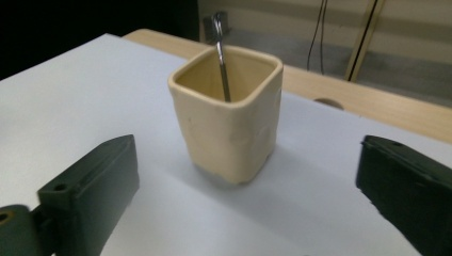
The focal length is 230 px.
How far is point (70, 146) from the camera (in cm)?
30.3
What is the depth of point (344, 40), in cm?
128.0
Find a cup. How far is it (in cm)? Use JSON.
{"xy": [228, 129], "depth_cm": 17.9}
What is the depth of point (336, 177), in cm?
23.9
